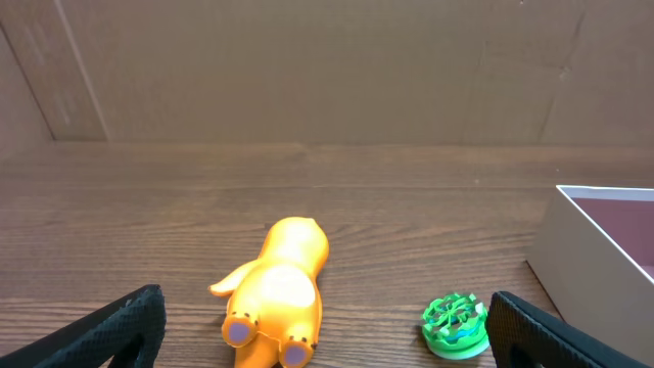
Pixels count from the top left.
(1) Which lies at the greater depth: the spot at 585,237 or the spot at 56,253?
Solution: The spot at 56,253 is further.
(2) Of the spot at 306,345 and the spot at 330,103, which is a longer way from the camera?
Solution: The spot at 330,103 is further.
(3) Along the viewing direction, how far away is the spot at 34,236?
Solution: 383 millimetres or so.
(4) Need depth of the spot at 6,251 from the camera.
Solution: Roughly 361 millimetres.
